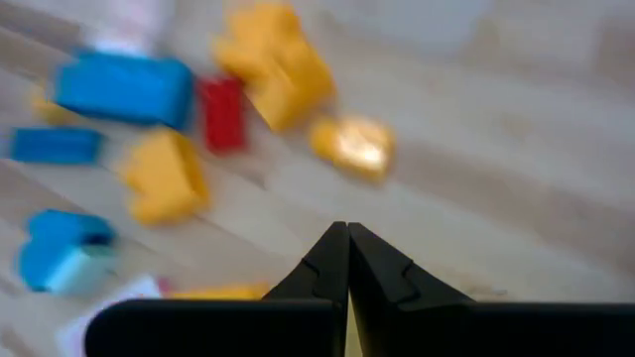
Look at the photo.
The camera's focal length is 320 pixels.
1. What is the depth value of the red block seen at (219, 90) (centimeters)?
Looks like 27.2 cm.
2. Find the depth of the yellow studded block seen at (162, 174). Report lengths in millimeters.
Depth: 251 mm.
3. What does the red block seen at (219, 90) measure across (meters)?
Something like 0.032 m.
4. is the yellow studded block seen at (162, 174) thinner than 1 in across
nope
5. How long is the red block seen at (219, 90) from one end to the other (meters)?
Maybe 0.063 m.
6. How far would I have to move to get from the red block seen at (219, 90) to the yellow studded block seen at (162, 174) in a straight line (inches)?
approx 3.3 in
